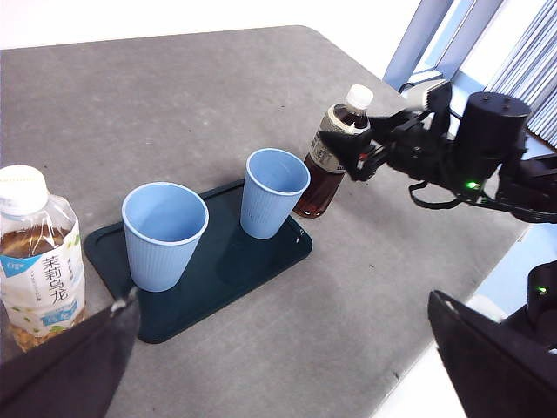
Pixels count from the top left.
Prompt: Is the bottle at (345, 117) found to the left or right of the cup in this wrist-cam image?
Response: Right

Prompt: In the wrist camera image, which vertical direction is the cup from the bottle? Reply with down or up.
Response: Down

